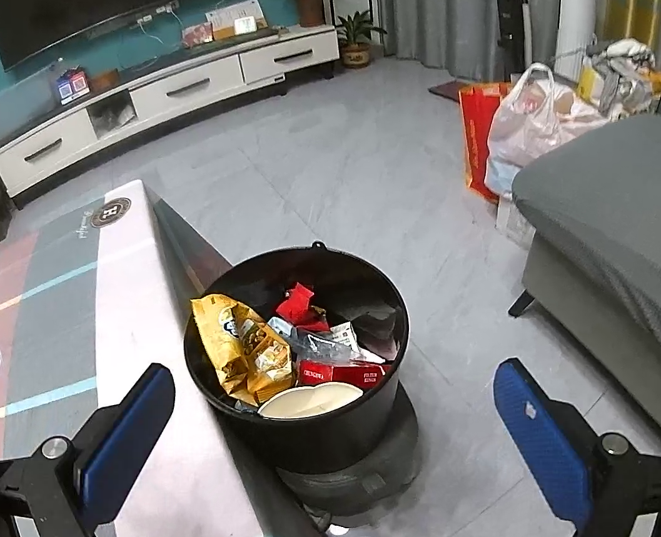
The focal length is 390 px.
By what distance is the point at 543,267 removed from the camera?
67.5 cm

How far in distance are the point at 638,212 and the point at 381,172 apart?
967 mm

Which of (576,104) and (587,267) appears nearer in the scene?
(587,267)

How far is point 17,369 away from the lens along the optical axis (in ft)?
1.191

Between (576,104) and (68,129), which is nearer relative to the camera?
(576,104)

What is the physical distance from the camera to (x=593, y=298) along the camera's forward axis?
0.572 metres

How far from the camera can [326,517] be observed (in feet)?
1.807

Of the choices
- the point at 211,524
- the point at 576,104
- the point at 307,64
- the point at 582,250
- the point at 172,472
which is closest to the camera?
the point at 211,524

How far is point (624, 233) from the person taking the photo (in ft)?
1.477

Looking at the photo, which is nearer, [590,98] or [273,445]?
[273,445]

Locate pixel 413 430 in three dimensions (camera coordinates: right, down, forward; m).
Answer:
(0.105, 0.208, 0.456)

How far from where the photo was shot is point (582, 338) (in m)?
0.637

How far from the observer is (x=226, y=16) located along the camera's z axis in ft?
5.981

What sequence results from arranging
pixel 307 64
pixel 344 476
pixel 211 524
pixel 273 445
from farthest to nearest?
pixel 307 64 → pixel 344 476 → pixel 273 445 → pixel 211 524

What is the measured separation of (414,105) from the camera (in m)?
1.774

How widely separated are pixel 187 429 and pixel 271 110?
187.5 centimetres

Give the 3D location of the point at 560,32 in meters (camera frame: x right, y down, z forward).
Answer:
(0.946, -0.965, 1.155)

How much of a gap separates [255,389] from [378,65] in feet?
8.191

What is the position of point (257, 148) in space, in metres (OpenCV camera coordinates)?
(-0.318, -0.517, 1.592)

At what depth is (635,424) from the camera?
58.3 cm

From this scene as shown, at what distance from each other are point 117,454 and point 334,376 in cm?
29.1

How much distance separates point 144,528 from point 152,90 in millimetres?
1953

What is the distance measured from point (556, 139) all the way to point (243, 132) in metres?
1.424
